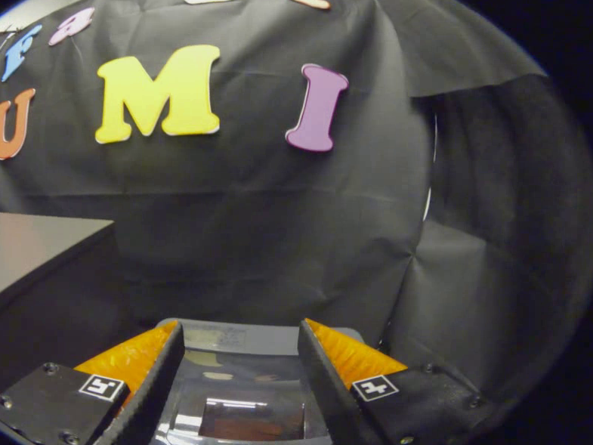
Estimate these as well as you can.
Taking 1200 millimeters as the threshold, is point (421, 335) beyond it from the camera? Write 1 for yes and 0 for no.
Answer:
0
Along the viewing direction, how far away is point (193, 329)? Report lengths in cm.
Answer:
It's 31.5 centimeters away.
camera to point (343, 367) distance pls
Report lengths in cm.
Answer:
Close to 9.2 centimeters.
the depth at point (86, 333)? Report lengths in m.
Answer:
About 0.187 meters from the camera.
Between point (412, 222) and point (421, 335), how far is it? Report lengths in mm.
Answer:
It comes to 360 millimeters.
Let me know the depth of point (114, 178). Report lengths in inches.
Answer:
Roughly 20.9 inches.
